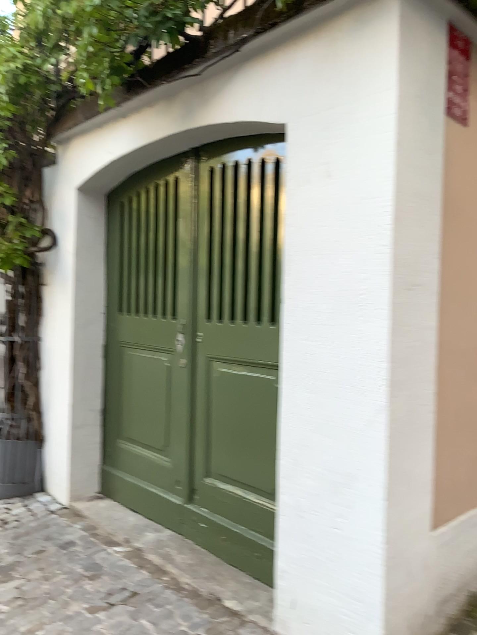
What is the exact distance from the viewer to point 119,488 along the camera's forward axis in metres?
3.11

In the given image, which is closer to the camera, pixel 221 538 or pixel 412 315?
pixel 412 315

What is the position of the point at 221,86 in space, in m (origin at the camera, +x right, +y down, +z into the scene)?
(-0.07, -0.92, 2.18)

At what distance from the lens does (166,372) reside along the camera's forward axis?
111 inches

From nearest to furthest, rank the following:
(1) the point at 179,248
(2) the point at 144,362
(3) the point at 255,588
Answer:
(3) the point at 255,588 → (1) the point at 179,248 → (2) the point at 144,362

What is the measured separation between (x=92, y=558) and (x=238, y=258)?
1.56 meters

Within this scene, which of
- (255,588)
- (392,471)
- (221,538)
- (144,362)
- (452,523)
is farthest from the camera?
(144,362)

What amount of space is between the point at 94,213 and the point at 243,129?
1.36 meters

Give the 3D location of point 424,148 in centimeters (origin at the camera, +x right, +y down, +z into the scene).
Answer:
(56, -48, 159)

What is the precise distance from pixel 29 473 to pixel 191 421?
1.35 metres

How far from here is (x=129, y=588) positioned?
221 centimetres

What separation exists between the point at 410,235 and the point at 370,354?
37 cm

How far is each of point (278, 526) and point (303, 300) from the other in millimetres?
814

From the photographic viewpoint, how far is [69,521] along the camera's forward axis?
2908 mm

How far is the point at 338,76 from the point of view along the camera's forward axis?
1.72 metres

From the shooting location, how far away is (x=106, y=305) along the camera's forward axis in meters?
3.24

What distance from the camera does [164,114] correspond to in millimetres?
2506

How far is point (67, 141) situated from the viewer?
3242mm

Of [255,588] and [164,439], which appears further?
[164,439]

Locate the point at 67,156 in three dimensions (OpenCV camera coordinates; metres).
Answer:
(-1.05, -0.95, 3.27)

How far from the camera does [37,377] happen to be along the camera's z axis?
11.2ft

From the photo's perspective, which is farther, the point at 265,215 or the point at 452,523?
the point at 265,215

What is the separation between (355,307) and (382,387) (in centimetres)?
26
